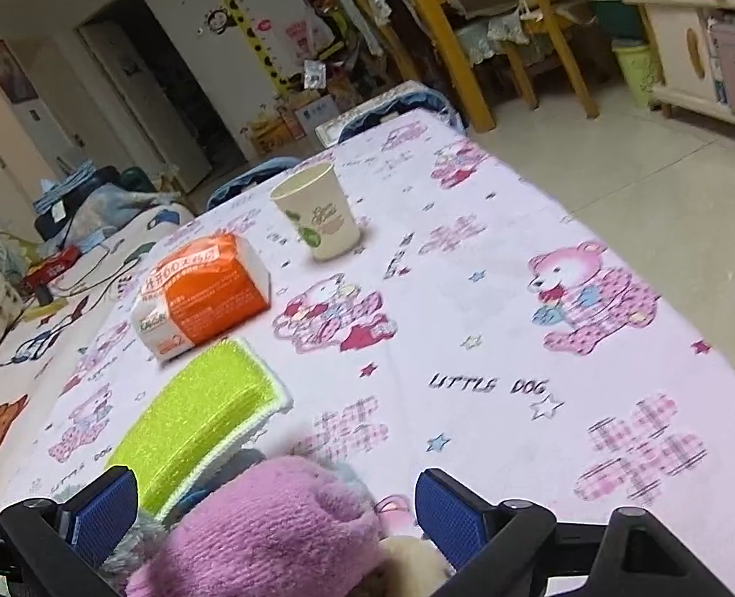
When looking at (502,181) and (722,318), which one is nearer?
(502,181)

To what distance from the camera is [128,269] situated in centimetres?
124.7

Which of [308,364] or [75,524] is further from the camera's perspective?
[308,364]

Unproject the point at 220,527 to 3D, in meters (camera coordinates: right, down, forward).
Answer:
(-0.032, 0.051, 0.106)

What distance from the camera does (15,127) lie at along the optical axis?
237.9 cm

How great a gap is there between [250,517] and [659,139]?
63.40 inches

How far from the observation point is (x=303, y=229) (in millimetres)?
460

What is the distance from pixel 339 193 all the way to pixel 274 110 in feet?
12.22

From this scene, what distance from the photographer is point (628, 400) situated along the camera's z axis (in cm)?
20.4

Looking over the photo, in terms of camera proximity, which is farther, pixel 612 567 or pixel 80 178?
pixel 80 178

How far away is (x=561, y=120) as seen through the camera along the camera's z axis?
1777mm

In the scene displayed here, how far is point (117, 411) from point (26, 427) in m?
0.45

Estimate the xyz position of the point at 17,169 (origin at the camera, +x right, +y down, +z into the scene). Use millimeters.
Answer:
(-1954, -800, 2469)

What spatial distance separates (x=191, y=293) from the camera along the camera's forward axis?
42.7 centimetres

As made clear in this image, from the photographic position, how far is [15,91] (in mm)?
2445

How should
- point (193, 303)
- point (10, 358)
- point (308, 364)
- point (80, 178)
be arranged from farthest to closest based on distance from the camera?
1. point (80, 178)
2. point (10, 358)
3. point (193, 303)
4. point (308, 364)

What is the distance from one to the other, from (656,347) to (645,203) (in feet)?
3.52

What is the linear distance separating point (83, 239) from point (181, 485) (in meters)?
1.81

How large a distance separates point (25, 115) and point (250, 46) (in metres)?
1.80

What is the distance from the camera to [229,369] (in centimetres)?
21.5

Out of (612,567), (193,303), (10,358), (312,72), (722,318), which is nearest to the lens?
(612,567)

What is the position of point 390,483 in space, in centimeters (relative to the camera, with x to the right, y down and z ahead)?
(1.2, 8.3, 22.7)

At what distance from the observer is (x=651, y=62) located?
4.444 ft
